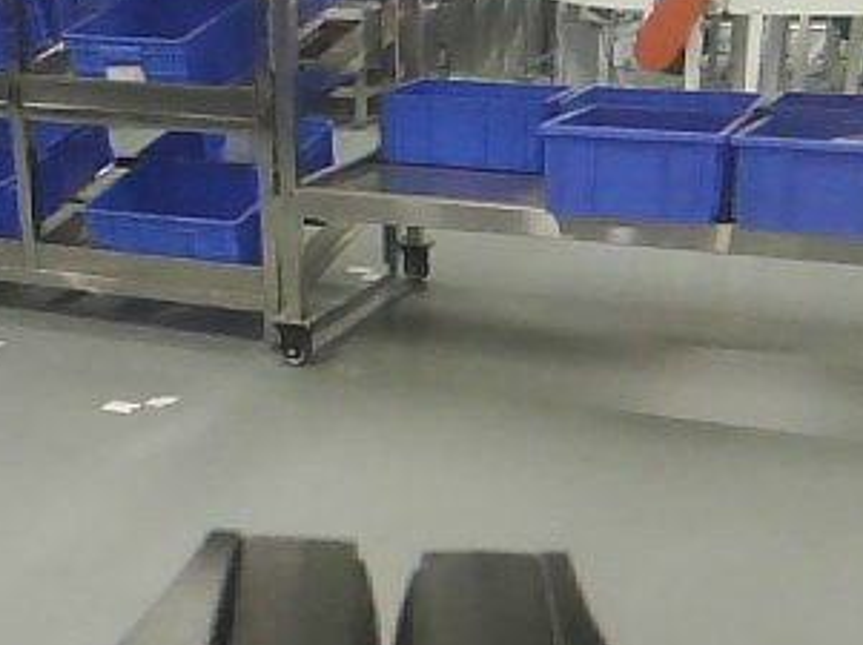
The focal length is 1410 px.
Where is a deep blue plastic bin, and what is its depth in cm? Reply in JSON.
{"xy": [457, 124], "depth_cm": 270.1}
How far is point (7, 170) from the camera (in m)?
3.275
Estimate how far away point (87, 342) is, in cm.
298.9
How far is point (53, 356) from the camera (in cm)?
292.5
